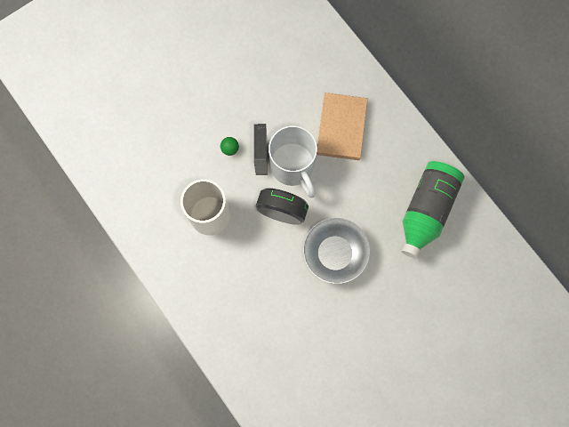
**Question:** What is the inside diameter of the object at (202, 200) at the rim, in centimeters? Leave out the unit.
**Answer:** 6.4

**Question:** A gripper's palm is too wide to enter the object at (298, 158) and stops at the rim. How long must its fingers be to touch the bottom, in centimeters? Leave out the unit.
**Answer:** 8.3

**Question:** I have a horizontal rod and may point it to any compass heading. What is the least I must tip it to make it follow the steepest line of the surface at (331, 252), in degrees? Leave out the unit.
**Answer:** 0

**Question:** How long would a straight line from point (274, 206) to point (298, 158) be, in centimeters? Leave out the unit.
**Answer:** 13.6

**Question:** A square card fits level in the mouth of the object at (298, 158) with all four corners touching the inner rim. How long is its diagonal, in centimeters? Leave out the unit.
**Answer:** 7.5

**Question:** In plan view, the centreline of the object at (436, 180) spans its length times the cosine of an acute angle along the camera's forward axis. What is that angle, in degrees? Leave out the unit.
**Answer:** 24

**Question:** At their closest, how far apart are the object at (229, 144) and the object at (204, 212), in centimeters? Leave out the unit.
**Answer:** 7.3

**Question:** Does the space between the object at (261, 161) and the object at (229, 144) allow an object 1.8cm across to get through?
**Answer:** Yes.

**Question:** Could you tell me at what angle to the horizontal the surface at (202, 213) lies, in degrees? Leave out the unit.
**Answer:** 0

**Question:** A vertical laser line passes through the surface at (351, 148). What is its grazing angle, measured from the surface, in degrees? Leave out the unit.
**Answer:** 90

